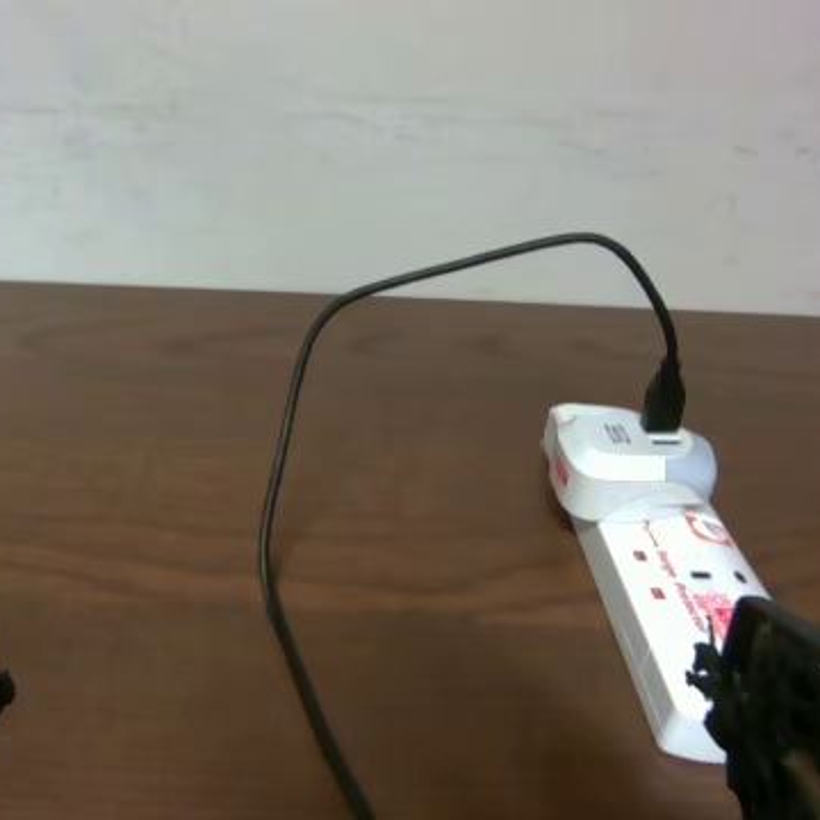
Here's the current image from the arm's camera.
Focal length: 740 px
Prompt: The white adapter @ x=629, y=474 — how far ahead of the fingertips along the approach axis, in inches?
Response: Estimated 8.5 in.

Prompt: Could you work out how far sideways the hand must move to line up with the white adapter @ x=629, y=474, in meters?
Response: Maybe 0.131 m to the right.

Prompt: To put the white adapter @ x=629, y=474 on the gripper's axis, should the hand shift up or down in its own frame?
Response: Move the gripper down.

